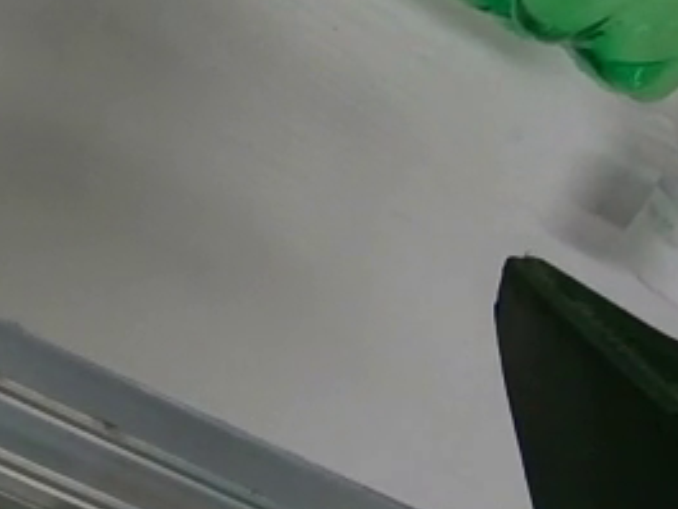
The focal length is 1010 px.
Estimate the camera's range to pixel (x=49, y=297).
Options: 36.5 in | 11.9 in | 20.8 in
11.9 in

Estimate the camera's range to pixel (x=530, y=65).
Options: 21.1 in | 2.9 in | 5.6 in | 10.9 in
10.9 in

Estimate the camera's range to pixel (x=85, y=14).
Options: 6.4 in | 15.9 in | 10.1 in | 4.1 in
10.1 in

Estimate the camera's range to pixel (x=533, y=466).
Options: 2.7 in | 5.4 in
5.4 in

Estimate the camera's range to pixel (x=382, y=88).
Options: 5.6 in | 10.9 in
10.9 in

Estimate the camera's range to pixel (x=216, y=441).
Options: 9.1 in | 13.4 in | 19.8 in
13.4 in

